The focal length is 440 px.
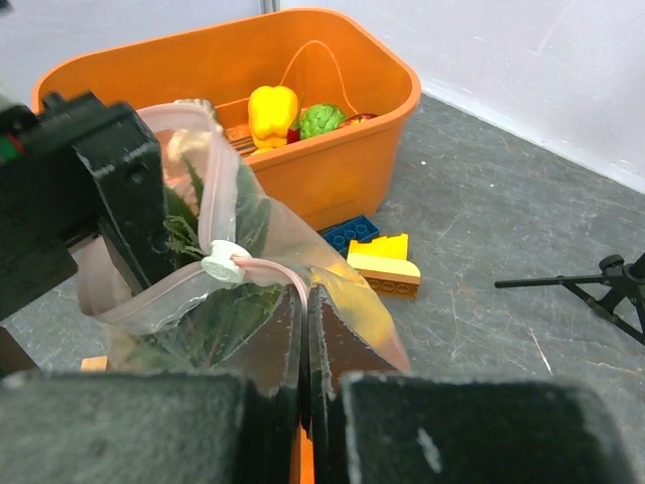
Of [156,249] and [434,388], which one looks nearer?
[434,388]

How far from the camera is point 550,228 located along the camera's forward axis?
54.4cm

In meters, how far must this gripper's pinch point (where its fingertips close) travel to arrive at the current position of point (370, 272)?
0.321

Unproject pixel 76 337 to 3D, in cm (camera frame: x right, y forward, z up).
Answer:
(-26.0, 44.9, -10.0)

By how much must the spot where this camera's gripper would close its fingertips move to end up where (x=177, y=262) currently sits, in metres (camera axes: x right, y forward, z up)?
(-0.050, 0.015, 0.009)

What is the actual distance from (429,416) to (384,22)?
32.88 inches

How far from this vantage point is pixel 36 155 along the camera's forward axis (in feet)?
0.369

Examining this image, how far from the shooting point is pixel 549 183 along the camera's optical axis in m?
0.598

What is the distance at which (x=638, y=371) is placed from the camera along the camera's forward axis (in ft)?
1.399

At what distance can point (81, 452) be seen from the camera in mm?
30

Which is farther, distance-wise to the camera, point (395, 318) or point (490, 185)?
point (490, 185)

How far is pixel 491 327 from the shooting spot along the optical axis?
0.457 metres

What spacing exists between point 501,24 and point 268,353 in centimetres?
68.4

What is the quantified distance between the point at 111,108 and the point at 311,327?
8.5cm

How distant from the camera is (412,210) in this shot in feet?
1.856

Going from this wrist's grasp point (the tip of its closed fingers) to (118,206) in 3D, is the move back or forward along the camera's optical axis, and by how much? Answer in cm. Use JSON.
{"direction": "back", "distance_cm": 2.1}

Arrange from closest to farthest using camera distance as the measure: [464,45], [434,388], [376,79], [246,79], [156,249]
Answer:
[434,388], [156,249], [376,79], [246,79], [464,45]

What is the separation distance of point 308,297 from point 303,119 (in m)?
0.459

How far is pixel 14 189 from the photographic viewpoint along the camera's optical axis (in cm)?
11.5

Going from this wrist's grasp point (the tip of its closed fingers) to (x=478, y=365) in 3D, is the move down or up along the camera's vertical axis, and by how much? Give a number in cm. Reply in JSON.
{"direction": "down", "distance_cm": 10.4}

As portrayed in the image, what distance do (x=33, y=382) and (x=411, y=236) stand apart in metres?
0.521

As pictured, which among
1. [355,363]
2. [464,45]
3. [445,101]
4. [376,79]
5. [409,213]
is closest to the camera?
[355,363]

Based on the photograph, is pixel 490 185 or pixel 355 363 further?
pixel 490 185

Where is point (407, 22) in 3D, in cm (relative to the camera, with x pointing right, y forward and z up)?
(14.2, 72.9, 36.6)

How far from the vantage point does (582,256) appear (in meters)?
0.517

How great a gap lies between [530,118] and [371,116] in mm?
308

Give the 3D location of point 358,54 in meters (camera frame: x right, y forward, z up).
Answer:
(0.045, 0.547, 0.234)
